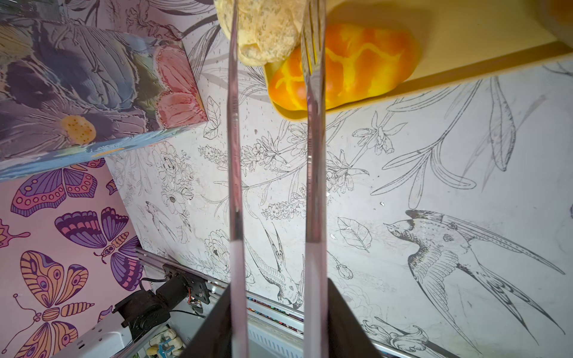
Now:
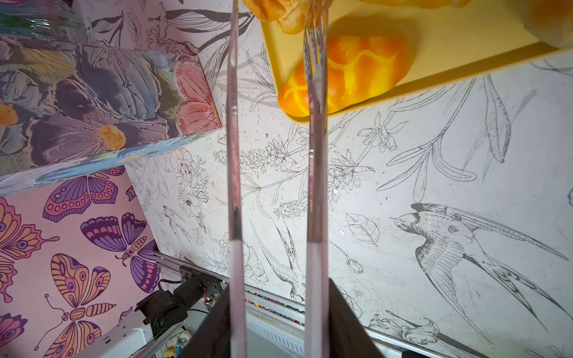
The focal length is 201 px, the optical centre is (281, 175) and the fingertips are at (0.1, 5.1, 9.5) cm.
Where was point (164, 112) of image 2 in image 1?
[142, 102]
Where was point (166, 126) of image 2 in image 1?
[145, 118]
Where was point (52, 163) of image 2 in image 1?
[3, 159]
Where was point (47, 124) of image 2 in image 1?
out of view
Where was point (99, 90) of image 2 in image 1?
[63, 75]
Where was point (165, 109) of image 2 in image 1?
[143, 100]
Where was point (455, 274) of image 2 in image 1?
[448, 283]
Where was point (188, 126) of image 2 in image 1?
[169, 119]
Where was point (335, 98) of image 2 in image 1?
[331, 94]
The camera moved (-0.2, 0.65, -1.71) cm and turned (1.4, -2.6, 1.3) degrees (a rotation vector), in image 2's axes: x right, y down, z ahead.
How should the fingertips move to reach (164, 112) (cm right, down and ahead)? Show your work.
Match in image 1: (142, 102)
Lens distortion: small
Without the rotation = (142, 102) rotated by (-1.4, 2.6, -1.3) degrees = (155, 113)
Parallax in x = 155 - 164 = -9 px, too small to triangulate
Depth by eye ~ 26.7 cm
Right of the camera ~ -15.5 cm
Down from the camera ~ -7.9 cm
Offset = (right, down, depth) - fingertips = (-15.5, -7.9, 26.7) - (0.1, 5.1, 9.5) = (-15.6, -13.0, 17.2) cm
Would the fingertips close on that exact spot? no
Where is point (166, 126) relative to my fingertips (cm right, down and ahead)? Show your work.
Match in image 1: (145, 118)
Lens distortion: small
Without the rotation = (145, 118) rotated by (-1.4, 2.6, -1.3) degrees = (158, 128)
Parallax in x = 158 - 166 = -8 px, too small to triangulate
Depth by eye ~ 26.7 cm
Right of the camera ~ -15.2 cm
Down from the camera ~ -6.1 cm
Offset = (right, down, depth) - fingertips = (-15.2, -6.1, 26.7) - (0.1, 5.1, 9.5) = (-15.3, -11.2, 17.2) cm
Would the fingertips close on that exact spot? no
